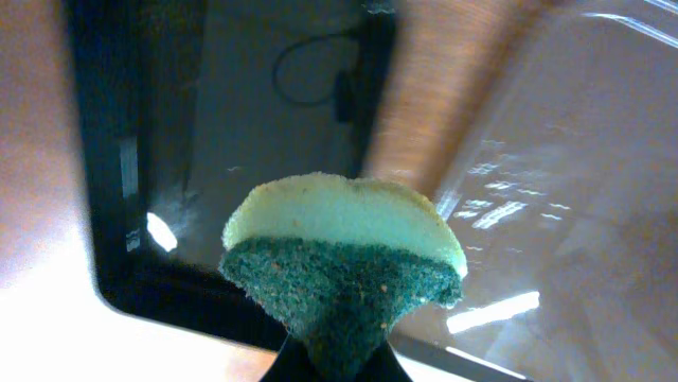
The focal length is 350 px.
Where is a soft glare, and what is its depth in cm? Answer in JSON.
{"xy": [159, 229], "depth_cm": 28.3}
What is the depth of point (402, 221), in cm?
7.8
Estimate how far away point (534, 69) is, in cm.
21.3
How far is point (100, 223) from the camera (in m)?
0.285
